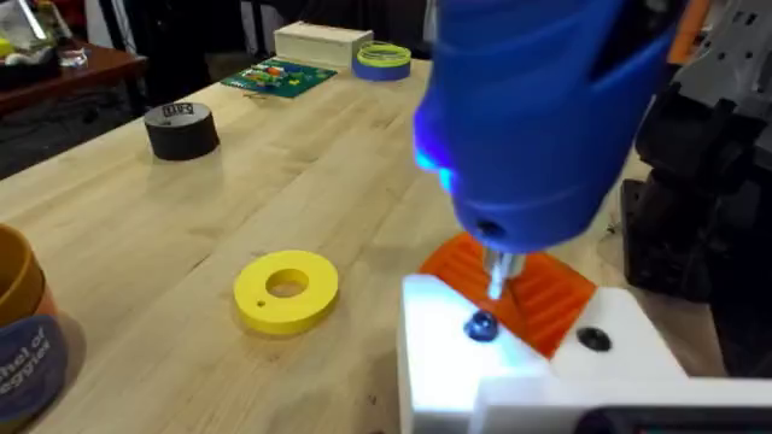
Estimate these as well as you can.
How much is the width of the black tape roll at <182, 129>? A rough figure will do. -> 8 cm
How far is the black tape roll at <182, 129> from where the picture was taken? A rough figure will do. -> 57 cm
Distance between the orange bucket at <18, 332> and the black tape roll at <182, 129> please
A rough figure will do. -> 36 cm
